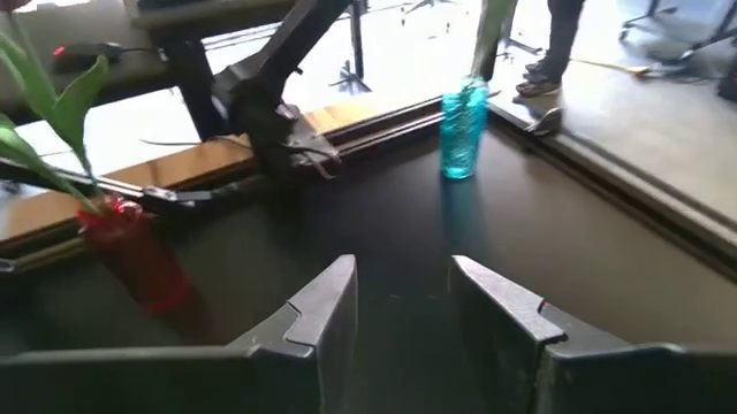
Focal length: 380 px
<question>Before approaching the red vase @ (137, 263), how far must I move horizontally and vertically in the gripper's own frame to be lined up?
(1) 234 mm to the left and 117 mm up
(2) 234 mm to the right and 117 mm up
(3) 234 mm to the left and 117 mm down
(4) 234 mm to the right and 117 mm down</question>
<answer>(3)</answer>
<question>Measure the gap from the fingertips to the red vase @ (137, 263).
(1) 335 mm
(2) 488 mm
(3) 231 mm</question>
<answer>(1)</answer>
